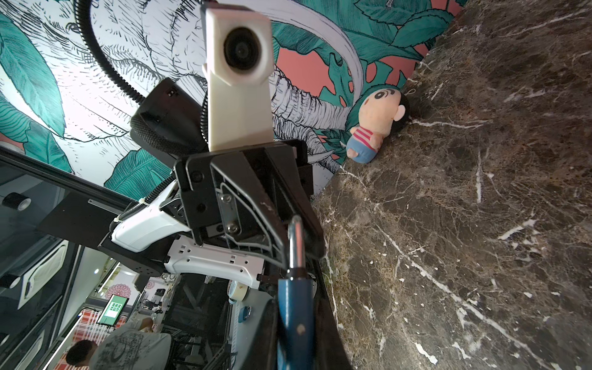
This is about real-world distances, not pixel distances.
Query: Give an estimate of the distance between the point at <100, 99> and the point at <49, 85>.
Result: Approximately 105 mm.
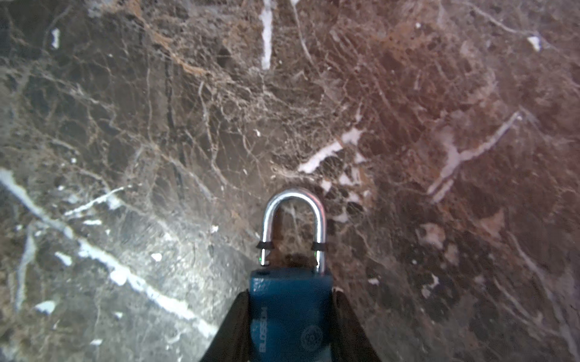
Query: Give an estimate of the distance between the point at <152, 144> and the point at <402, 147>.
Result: Approximately 134 mm.
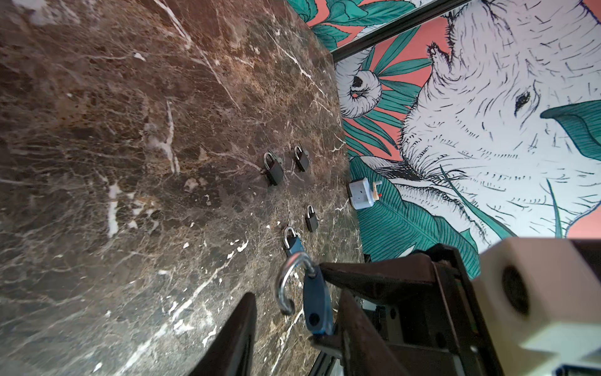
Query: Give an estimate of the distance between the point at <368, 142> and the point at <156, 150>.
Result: Approximately 720 mm.
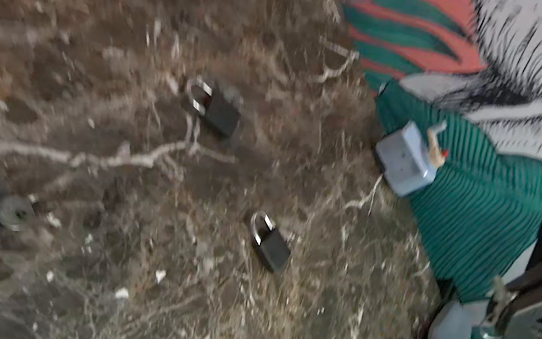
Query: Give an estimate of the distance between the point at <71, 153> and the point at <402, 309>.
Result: Approximately 442 mm.
